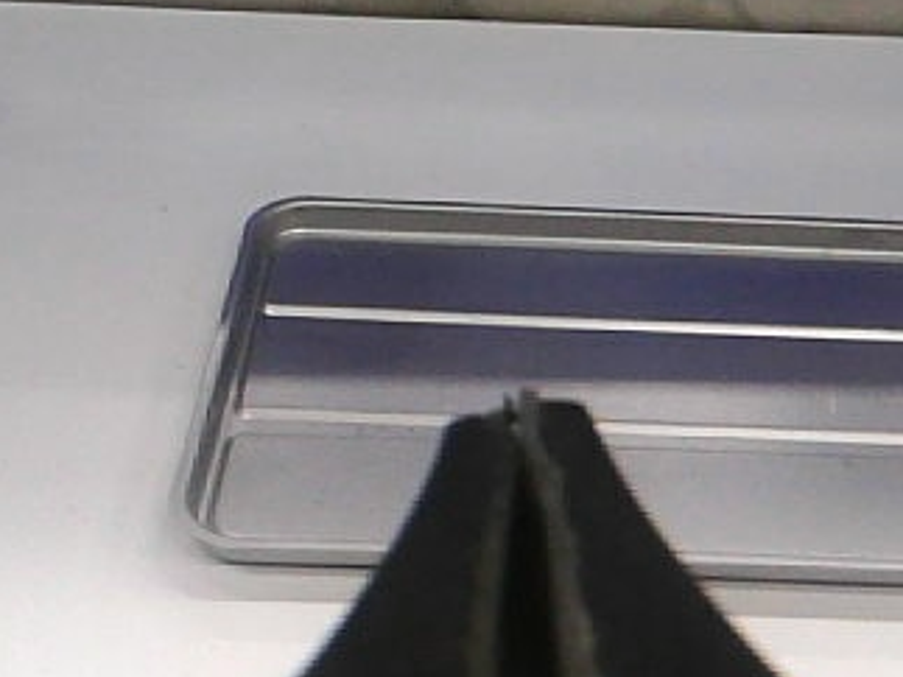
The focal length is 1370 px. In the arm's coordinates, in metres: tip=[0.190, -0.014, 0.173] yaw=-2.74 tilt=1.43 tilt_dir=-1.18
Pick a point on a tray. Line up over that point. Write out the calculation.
Tray: pixel (655, 387)
Going straight down, the gripper lands: below the image
Gap right in the image ≈ 0.045 m
Gap up in the image ≈ 0.213 m
Image right, in the arm's axes = (cos(yaw), sin(yaw)) = (cos(-2.74), sin(-2.74)) = (-0.920, -0.391)
Image up, in the arm's axes = (-sin(yaw), cos(yaw)) = (0.391, -0.920)
Move = gap right × image right + gap up × image up = 0.045 × (-0.920, -0.391) + 0.213 × (0.391, -0.920) = (0.042, -0.214) m
Goal = tip + move = (0.190, -0.014) + (0.042, -0.214) = (0.232, -0.228) m
Length of the move = √(0.042² + (-0.214)²) = 0.218 m
Lined up before moving (within 0.02 m)? 0.218 ≥ 0.02, so no
